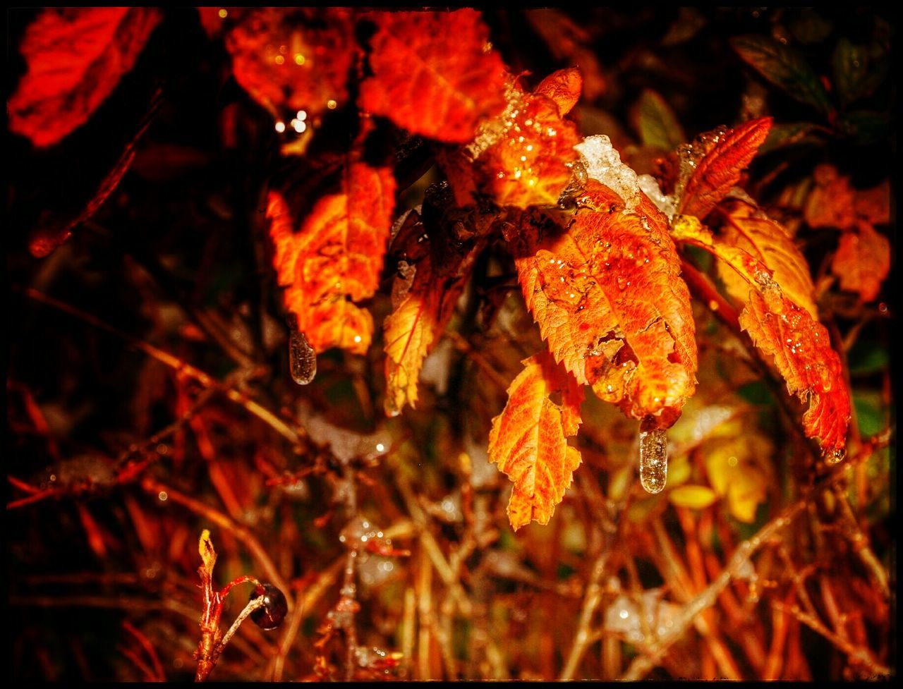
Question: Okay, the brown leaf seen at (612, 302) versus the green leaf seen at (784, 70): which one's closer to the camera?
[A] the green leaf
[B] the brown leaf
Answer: B

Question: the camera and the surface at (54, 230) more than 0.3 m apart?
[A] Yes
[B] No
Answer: B

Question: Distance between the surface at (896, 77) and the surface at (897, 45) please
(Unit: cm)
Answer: 0.9 cm.

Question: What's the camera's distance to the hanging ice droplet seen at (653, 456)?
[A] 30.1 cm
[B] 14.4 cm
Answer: B

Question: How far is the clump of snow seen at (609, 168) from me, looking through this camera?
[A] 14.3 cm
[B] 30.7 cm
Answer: A

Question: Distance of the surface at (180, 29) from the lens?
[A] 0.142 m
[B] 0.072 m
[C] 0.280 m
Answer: A

